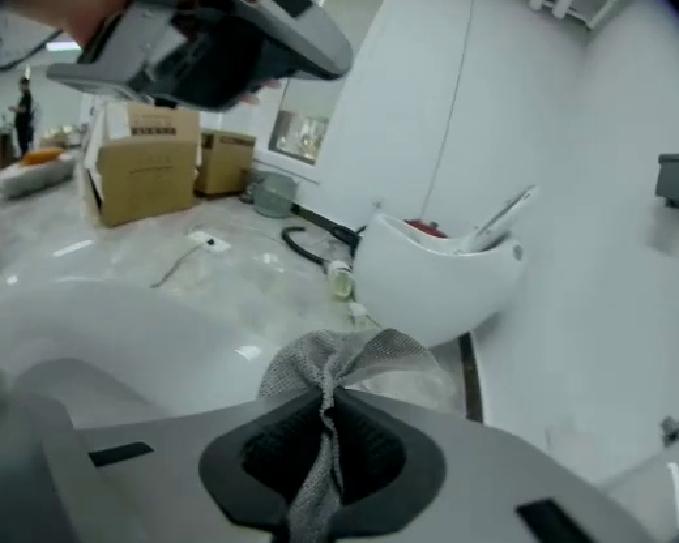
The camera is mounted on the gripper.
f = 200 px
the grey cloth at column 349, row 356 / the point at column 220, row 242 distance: 1.099 meters
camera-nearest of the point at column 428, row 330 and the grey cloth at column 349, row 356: the grey cloth at column 349, row 356
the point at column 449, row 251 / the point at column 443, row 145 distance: 0.883 meters
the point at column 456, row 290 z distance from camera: 0.664 meters
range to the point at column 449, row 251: 0.958 meters
